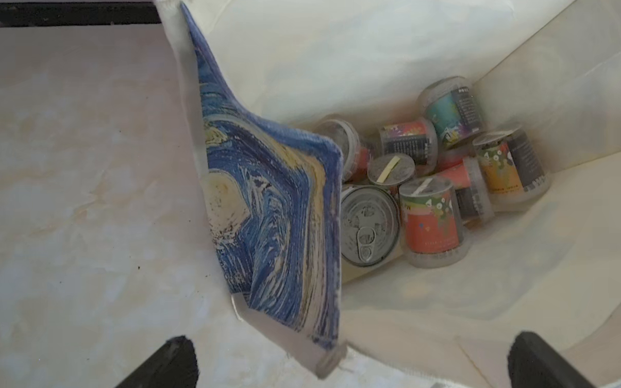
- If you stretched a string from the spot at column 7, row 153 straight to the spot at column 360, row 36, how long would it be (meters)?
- Looks like 0.359 meters.
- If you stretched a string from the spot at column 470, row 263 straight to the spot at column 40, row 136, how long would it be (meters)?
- Looks like 0.435 meters.
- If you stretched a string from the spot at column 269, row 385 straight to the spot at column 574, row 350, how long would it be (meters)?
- Looks like 0.281 meters.
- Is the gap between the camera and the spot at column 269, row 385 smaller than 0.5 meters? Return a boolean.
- true
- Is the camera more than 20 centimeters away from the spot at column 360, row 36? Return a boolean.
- true
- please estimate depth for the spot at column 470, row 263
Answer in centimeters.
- The camera is 29.6 centimeters from the spot at column 470, row 263.
